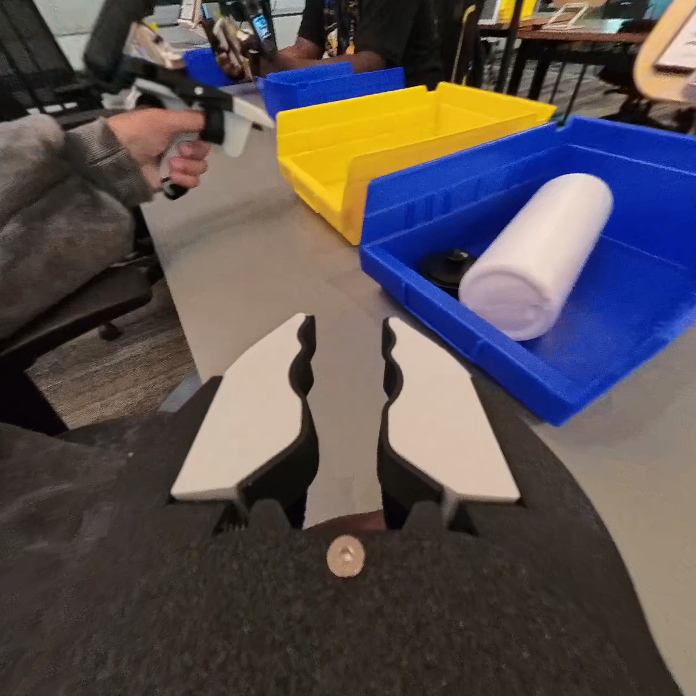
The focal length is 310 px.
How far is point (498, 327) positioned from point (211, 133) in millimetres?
375

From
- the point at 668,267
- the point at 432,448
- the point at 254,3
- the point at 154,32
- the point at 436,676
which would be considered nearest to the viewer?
the point at 436,676

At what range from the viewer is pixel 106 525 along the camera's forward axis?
5.7cm

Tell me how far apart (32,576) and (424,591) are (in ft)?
0.687

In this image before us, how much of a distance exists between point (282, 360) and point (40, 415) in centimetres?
41.8

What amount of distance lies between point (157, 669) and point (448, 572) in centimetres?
4.1

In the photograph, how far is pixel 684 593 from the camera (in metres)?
0.149

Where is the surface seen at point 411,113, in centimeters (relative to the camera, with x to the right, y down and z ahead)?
(10.2, -37.5, 48.2)

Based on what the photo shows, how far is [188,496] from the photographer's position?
0.062m

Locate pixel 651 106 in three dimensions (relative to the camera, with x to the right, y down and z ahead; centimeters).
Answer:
(219.2, -174.4, 216.3)

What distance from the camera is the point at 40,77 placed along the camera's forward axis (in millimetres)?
1728

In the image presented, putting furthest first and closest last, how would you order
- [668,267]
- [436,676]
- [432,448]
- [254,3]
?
[254,3] → [668,267] → [432,448] → [436,676]

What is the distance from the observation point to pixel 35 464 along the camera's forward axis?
20.6 cm

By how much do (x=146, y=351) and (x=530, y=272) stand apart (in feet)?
4.412

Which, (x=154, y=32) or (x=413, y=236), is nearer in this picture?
(x=413, y=236)

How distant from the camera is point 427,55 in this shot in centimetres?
105.7

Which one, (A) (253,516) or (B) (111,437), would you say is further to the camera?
(B) (111,437)

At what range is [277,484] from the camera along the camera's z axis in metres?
0.067

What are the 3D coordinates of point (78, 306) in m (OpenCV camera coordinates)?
(-0.244, -0.038, 0.278)

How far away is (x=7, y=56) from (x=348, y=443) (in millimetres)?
1868

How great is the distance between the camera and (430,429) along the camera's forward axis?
7.6 centimetres

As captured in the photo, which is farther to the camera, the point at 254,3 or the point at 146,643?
the point at 254,3

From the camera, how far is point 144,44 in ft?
3.689
